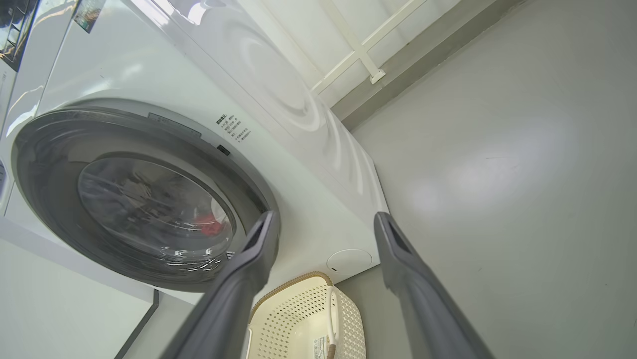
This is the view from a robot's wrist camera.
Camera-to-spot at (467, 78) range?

82.8 cm.

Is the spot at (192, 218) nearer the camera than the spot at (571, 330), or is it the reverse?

The spot at (571, 330).

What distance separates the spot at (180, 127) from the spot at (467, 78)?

92.2 cm.

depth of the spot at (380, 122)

106.6 cm.

